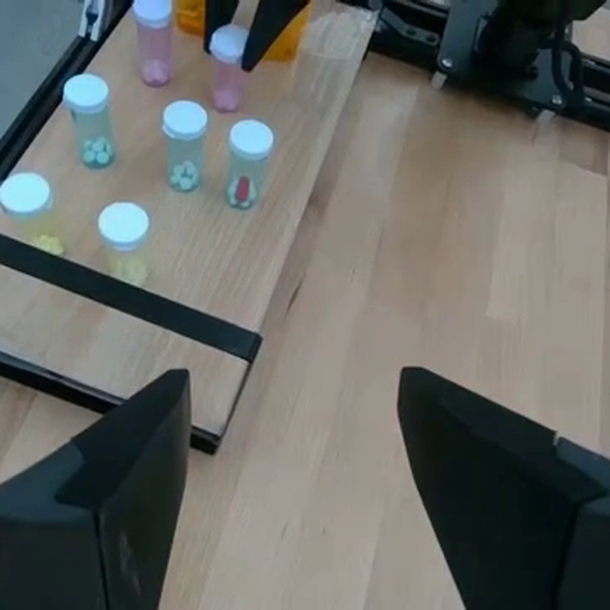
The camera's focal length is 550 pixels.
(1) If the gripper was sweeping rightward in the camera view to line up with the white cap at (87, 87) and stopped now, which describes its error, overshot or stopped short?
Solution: overshot
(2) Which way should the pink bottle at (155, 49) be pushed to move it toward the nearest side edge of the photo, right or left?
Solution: left
